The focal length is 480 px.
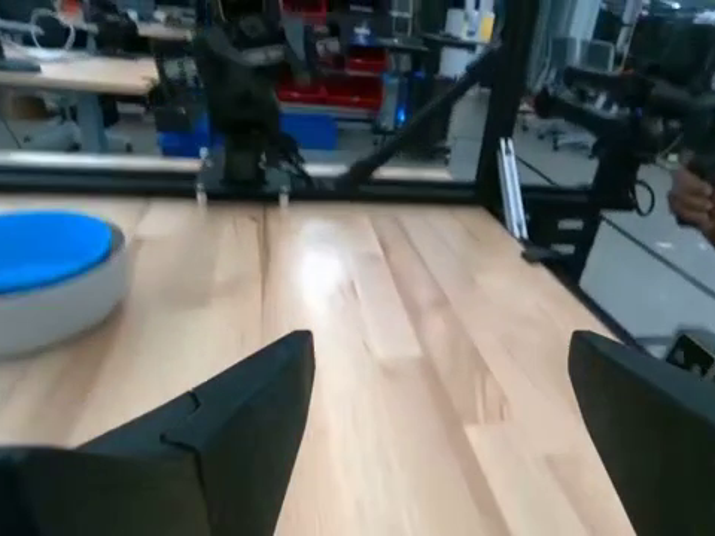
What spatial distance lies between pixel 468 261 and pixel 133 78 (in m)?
1.830

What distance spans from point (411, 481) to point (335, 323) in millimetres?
175

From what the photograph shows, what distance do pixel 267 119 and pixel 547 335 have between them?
45.2 cm

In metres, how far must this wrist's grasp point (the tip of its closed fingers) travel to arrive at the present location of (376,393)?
0.264

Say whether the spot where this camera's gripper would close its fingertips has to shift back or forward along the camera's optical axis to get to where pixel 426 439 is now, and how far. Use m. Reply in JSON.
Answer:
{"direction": "forward", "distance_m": 0.217}

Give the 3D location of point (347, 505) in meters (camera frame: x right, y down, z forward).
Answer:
(-0.005, 0.136, 0.276)

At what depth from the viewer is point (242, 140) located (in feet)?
2.177

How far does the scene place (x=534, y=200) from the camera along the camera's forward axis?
2.460 feet

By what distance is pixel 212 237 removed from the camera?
0.577 meters

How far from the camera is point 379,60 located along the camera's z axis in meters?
4.164

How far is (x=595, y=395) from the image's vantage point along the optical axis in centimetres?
9.1

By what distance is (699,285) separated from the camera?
2711mm

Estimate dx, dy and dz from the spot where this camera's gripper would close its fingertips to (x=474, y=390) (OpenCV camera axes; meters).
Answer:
(0.072, 0.077, 0.264)

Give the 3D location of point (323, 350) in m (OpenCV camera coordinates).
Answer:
(-0.027, 0.068, 0.402)

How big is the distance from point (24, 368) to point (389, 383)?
258mm

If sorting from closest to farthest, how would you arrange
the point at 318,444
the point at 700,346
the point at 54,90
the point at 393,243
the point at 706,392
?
the point at 706,392
the point at 318,444
the point at 700,346
the point at 393,243
the point at 54,90

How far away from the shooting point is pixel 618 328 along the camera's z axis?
46.8 centimetres

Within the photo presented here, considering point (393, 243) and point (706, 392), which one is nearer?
point (706, 392)

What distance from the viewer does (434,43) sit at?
12.894 feet

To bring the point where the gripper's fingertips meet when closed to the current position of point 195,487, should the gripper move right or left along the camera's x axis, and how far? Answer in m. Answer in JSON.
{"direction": "left", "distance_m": 0.040}

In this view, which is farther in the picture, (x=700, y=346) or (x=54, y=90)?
(x=54, y=90)

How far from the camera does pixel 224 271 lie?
19.99 inches

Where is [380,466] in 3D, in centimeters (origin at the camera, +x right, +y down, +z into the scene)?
(1.5, 12.5, 30.2)

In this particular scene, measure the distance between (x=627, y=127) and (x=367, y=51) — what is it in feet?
12.459

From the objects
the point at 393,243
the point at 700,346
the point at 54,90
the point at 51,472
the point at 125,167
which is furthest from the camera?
the point at 54,90

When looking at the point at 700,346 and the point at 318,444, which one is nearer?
the point at 318,444

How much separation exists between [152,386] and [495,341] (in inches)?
11.15
